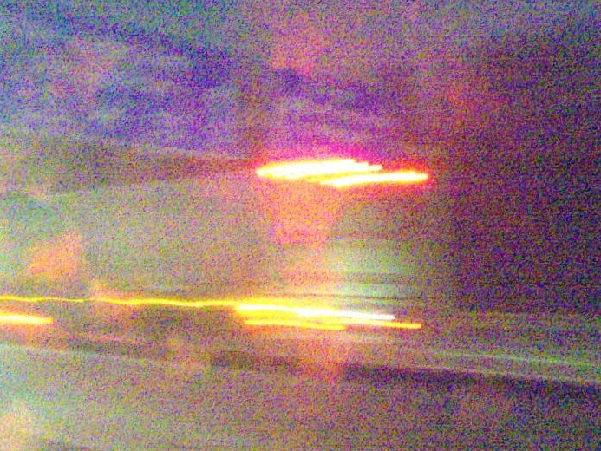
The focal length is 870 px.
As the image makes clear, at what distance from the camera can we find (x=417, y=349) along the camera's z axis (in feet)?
48.6

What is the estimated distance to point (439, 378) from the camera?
14.4m

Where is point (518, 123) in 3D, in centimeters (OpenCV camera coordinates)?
(1228, -555, 4778)

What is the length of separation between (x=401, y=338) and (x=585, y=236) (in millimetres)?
22242

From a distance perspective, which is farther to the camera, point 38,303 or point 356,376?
point 38,303

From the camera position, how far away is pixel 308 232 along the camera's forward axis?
16311 mm

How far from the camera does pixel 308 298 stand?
16213 millimetres

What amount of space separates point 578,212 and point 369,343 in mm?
25820

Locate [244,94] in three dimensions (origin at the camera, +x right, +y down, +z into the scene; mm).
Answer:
(-1615, -3800, 26215)

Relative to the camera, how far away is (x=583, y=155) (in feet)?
136

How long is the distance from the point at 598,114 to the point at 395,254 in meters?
33.0

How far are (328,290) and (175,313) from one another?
4.92 m

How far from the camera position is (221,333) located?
59.4 ft

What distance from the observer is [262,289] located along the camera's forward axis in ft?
56.2

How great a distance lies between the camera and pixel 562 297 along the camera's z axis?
33.3 meters

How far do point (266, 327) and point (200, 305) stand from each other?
88.4 inches

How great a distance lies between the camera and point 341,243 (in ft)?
51.7

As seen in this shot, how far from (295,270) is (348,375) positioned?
2.32m

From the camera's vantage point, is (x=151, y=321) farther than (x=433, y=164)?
Yes

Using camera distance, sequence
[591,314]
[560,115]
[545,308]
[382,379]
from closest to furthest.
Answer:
[382,379] < [591,314] < [545,308] < [560,115]

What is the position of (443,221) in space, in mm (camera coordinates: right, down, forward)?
(2827, -73, 16719)

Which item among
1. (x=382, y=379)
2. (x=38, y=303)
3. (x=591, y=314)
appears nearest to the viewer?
(x=382, y=379)
